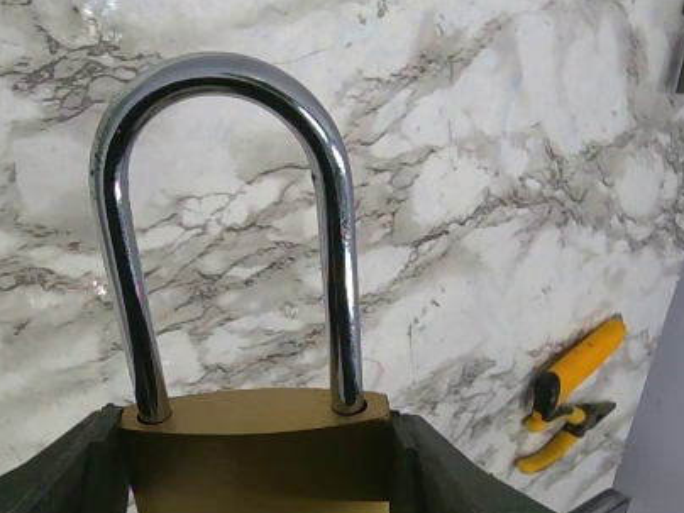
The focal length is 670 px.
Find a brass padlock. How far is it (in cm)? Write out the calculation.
Pixel: (259, 486)
Edges: (125, 335), (358, 305)
Size in the image = sqrt((358 - 125)^2 + (335 - 305)^2) = 235 px
True size ≈ 4.7 cm
Distance = focal length * true size / size in the image = 670 * 4.7 / 235 = 13.4 cm
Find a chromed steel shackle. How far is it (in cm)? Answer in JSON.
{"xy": [204, 73], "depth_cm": 11.3}
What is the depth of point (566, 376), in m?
0.518
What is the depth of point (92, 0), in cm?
22.3
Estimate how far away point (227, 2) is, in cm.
25.4
